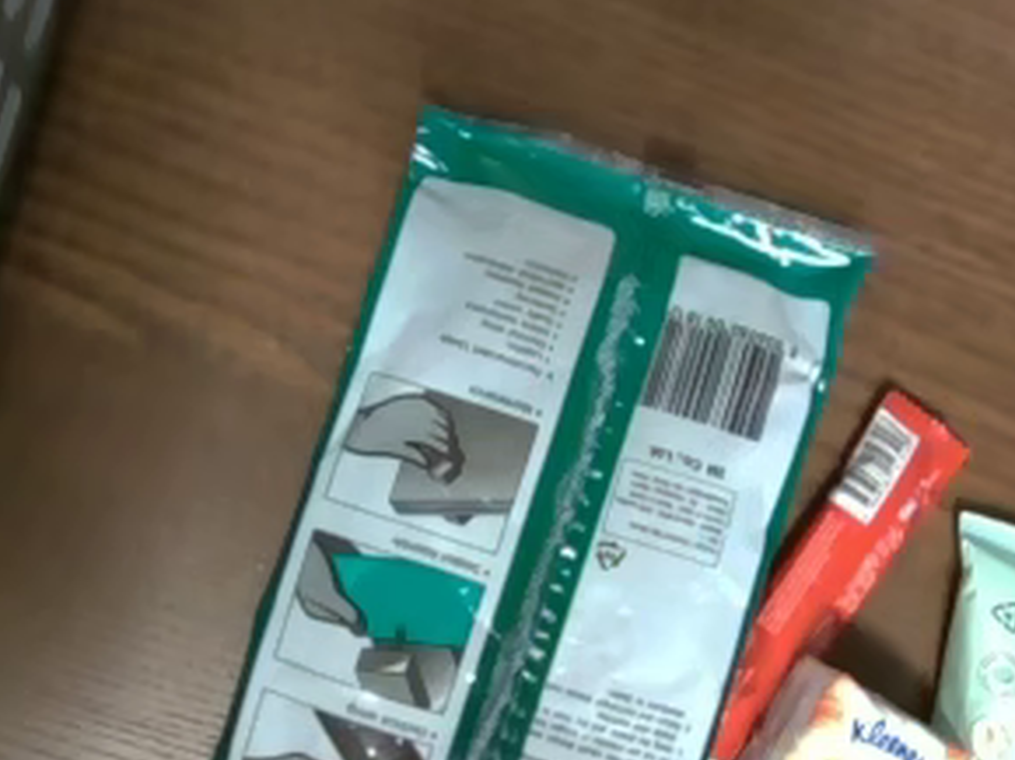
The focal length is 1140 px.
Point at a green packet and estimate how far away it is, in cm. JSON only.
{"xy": [593, 351], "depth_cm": 32.6}
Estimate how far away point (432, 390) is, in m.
0.32
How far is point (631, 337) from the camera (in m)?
0.33
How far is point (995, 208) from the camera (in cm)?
35.6
